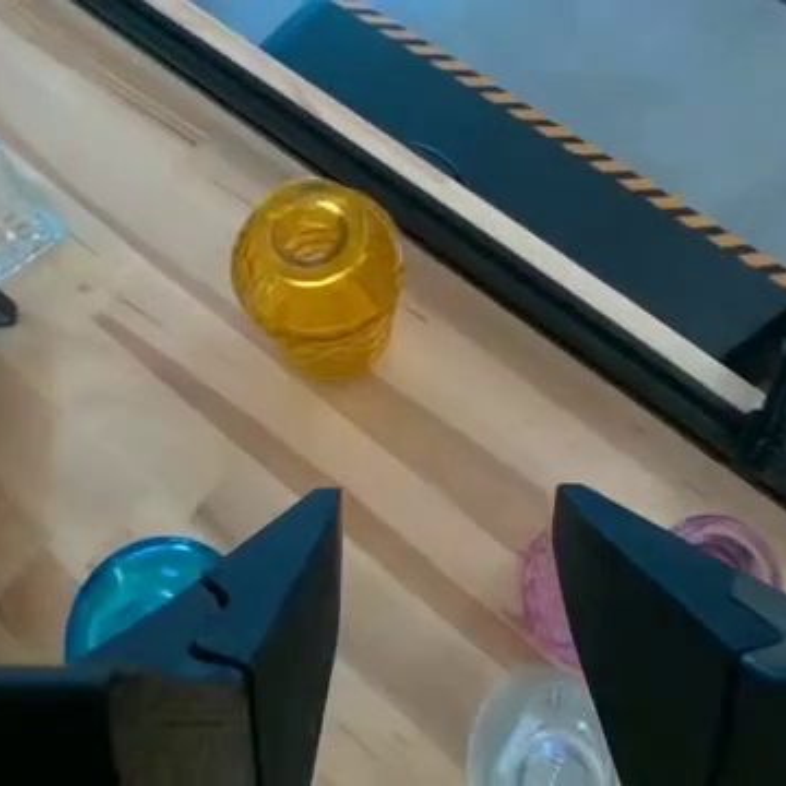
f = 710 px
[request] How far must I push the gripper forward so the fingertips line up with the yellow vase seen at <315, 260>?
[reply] Approx. 182 millimeters
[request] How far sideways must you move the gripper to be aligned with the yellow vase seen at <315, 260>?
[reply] 38 millimeters to the left
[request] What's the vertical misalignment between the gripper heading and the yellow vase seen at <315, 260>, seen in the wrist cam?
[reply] 7 millimeters up
